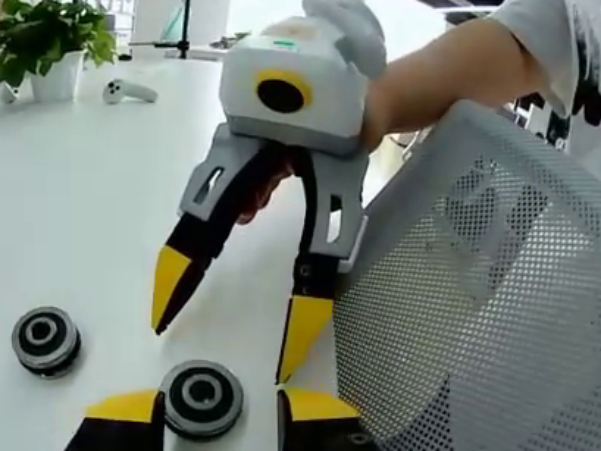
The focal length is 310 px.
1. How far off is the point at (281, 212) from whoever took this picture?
I'd estimate 32.0 centimeters.
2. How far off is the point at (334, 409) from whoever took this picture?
I'd estimate 9.2 centimeters.
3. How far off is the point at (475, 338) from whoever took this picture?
I'd estimate 15.7 centimeters.
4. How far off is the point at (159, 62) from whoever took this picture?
I'd estimate 130.5 centimeters.
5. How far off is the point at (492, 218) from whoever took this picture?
I'd estimate 18.5 centimeters.
